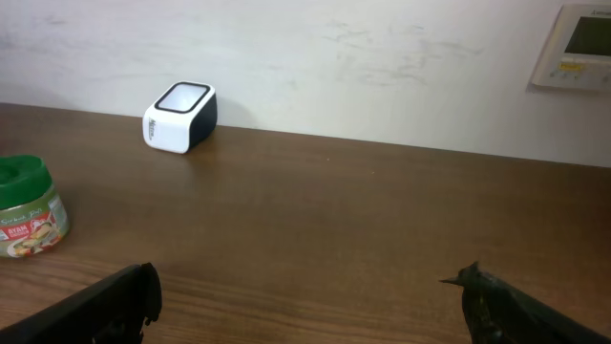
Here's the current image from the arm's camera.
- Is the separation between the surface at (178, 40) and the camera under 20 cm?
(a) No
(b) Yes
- a
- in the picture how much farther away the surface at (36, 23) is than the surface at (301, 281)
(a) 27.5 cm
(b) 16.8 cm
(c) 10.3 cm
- a
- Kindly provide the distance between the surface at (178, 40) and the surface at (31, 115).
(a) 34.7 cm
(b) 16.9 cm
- a
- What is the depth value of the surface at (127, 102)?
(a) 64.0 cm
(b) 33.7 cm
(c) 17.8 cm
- a
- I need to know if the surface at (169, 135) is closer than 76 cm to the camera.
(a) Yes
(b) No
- a
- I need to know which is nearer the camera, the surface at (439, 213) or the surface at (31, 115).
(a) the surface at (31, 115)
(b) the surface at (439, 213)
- b
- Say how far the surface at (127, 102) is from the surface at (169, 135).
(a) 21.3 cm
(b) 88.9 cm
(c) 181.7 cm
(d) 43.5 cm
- a
